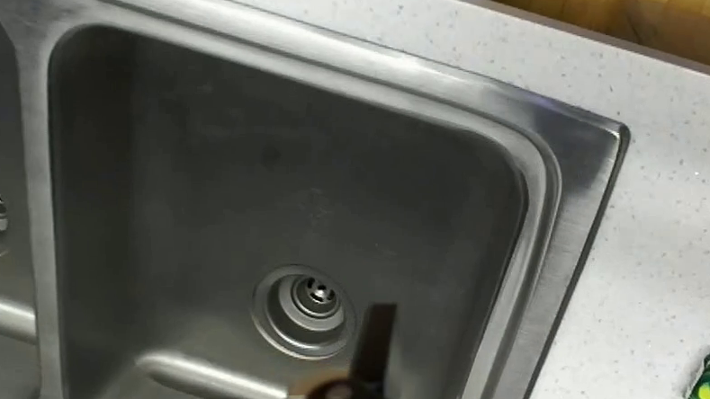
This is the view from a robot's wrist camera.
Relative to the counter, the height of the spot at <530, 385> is 0 cm.
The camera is 42 cm above the counter.
